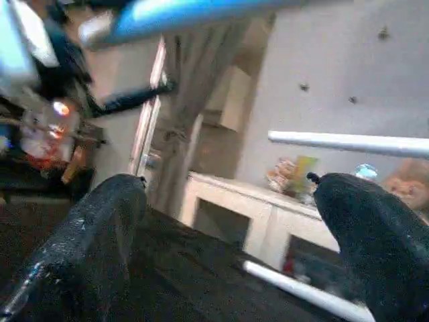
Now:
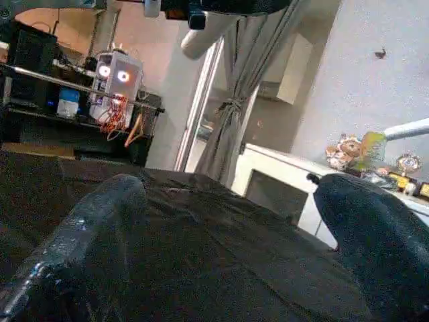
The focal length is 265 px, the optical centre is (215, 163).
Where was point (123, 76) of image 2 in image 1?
[60, 108]
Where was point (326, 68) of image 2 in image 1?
[260, 98]
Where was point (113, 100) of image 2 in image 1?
[49, 134]
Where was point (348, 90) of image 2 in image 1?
[281, 118]
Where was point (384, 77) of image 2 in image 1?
[309, 107]
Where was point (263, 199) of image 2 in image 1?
[211, 227]
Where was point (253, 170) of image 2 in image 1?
[199, 199]
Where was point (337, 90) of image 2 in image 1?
[272, 119]
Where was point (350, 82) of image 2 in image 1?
[282, 111]
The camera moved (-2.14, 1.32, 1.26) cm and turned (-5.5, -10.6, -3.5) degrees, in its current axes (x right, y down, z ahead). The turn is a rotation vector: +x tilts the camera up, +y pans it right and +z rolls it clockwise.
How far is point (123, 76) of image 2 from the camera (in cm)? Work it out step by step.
Same point in image 1: (60, 108)
Lens distortion: small
With the camera's turn undone = (60, 108) rotated by (5.5, 10.6, 3.5) degrees = (121, 79)
Shift in y = 79 - 76 = 3 px, too small to triangulate
Depth by eye ≈ 139.6 cm
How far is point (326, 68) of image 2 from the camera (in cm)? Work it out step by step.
Same point in image 1: (260, 98)
Lens distortion: small
With the camera's turn undone = (260, 98) rotated by (5.5, 10.6, 3.5) degrees = (320, 71)
Shift in x = 320 - 326 = -6 px, too small to triangulate
Depth by eye ≈ 109.8 cm
